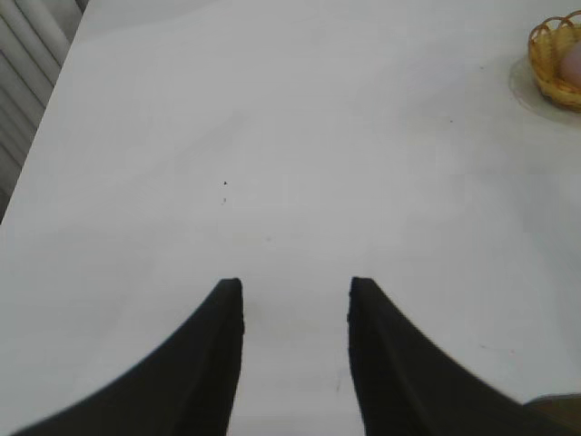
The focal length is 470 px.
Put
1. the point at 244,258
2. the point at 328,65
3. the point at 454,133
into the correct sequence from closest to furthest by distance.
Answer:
the point at 244,258
the point at 454,133
the point at 328,65

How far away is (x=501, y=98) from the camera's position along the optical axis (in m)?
0.468

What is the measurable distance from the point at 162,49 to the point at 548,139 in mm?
420

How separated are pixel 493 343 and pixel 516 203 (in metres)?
0.126

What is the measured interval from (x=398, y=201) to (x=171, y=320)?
20.8 centimetres

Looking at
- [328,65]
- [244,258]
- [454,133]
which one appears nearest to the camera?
[244,258]

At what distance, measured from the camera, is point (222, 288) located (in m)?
0.113

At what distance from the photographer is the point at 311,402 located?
310 millimetres

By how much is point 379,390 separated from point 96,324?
31.3 centimetres

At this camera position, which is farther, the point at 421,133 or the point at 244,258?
the point at 421,133

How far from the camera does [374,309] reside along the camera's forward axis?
0.102 metres

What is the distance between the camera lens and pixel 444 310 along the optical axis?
34.2 cm

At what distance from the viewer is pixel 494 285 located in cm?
35.1

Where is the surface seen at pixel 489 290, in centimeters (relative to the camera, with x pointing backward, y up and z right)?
(-34.9, -6.2, 14.3)

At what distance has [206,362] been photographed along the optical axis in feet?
0.265

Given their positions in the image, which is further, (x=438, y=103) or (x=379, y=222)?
(x=438, y=103)

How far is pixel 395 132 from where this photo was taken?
0.449 m

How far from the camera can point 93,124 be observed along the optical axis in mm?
476

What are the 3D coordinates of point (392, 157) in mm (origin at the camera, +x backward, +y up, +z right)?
(-430, 44, 88)

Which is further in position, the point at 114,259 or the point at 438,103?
the point at 438,103

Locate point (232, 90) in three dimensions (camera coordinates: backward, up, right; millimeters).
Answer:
(-497, 122, -67)

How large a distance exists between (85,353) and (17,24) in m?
0.461

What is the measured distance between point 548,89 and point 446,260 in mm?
208
